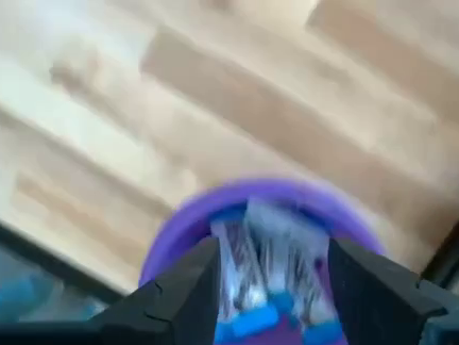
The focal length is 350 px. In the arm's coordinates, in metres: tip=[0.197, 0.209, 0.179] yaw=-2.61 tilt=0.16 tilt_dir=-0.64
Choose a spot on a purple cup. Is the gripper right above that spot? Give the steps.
Purple cup: pixel (261, 195)
Spot straight below the gripper: (276, 194)
Gap right in the picture ≈ -0.007 m
Gap up in the picture ≈ 0.000 m
Picture right, in the arm's axes = (cos(yaw), sin(yaw)) = (cos(-2.61), sin(-2.61)) = (-0.862, -0.507)
Picture up, in the arm's axes = (-sin(yaw), cos(yaw)) = (0.507, -0.862)
Move = gap right × picture right + gap up × picture up = -0.007 × (-0.862, -0.507) + 0.000 × (0.507, -0.862) = (0.006, 0.004) m
New position = tip + move = (0.197, 0.209) + (0.006, 0.004) = (0.203, 0.213) m
Length of the move = √(0.006² + 0.004²) = 0.007 m
Lined up (within 0.02 m)? 0.007 < 0.02, so yes
